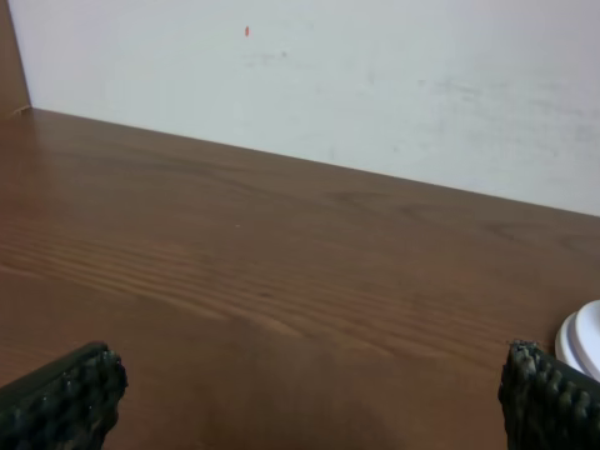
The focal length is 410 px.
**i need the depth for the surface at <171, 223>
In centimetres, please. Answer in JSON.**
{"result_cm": 42.8}

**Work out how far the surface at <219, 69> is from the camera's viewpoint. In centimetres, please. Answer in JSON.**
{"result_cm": 56.5}

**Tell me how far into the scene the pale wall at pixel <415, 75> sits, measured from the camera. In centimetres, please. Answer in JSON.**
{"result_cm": 52.6}

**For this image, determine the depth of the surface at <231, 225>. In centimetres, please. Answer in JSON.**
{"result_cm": 43.8}

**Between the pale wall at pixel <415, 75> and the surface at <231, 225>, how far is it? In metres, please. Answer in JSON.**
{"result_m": 0.311}

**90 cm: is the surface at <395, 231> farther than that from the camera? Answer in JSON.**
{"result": false}

